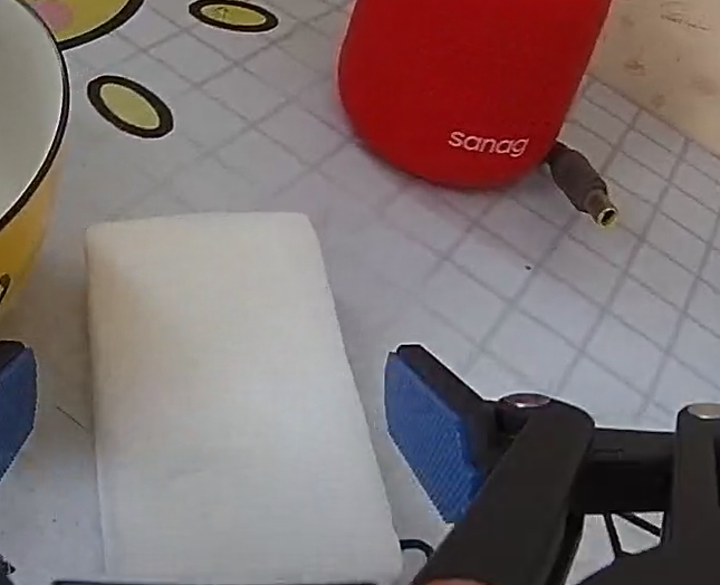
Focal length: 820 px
range to the point at column 74, row 471:
17.6 centimetres
range to the point at column 133, row 278:
19.1 centimetres
range to the point at column 113, row 57:
27.0 centimetres
range to the point at column 428, row 38:
23.2 centimetres
range to the point at column 612, row 154:
31.6 centimetres
range to the point at column 481, row 207:
27.3 centimetres
distance camera to the point at column 12, row 333:
19.3 centimetres
3D dist the point at column 113, row 57 to the point at column 428, row 38:
11.2 centimetres
